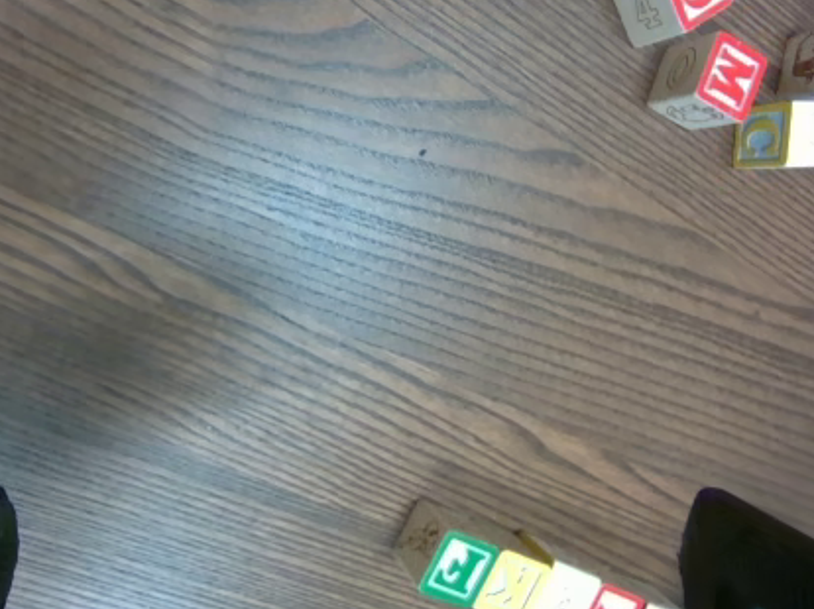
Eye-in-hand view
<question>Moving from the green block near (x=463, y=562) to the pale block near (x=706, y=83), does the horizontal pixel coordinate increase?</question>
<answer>yes</answer>
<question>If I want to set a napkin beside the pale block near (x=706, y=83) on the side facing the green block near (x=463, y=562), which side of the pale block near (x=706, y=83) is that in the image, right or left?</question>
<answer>left</answer>
